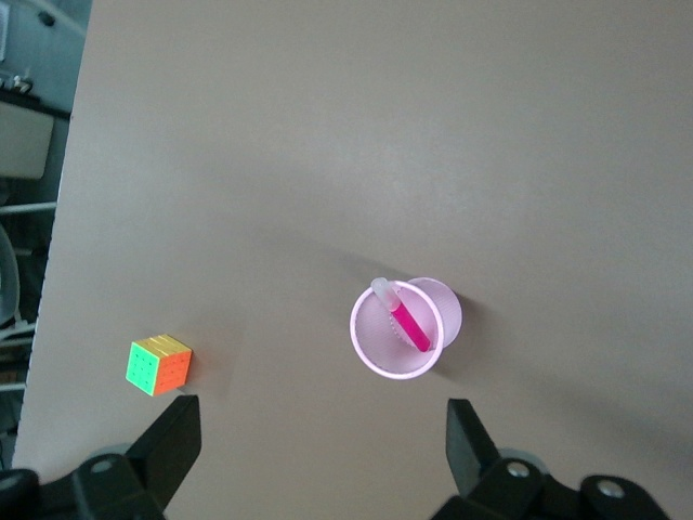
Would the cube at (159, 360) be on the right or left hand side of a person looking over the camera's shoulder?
left
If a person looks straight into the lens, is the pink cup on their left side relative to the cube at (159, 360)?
yes
